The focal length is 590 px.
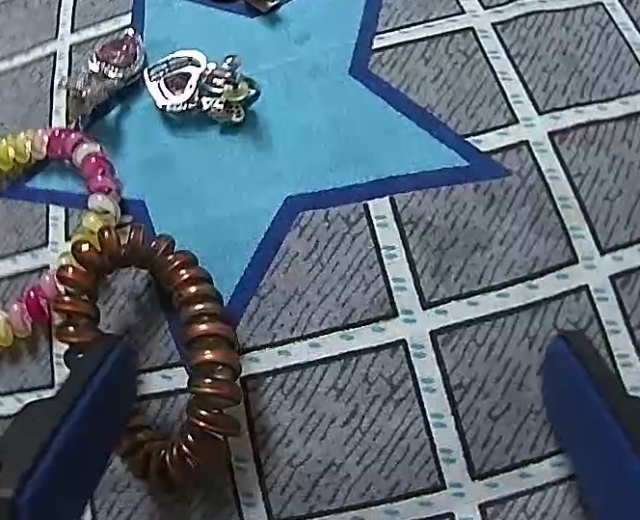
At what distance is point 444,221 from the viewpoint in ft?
0.45

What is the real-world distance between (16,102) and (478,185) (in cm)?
14.8

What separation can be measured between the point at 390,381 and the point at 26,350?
0.09 m

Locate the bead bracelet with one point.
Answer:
(5, 240)

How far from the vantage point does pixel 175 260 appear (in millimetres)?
134

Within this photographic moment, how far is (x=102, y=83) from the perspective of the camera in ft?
0.52

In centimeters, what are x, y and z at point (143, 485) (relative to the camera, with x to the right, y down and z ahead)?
(-4.1, 5.3, 12.6)

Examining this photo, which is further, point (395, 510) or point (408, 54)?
point (408, 54)

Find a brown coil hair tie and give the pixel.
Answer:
(159, 337)

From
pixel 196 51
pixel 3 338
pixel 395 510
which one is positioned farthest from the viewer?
pixel 196 51

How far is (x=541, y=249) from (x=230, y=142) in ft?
0.27

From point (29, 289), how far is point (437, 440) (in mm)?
104

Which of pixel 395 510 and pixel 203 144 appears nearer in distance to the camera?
pixel 395 510

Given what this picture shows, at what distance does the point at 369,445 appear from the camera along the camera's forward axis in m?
0.12

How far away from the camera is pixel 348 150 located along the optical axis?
0.15 meters

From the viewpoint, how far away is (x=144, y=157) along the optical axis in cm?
15.7

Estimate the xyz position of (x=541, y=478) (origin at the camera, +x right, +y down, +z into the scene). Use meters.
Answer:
(0.045, 0.047, 0.113)

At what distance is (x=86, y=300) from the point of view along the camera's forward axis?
0.13m

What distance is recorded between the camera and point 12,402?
5.43 inches
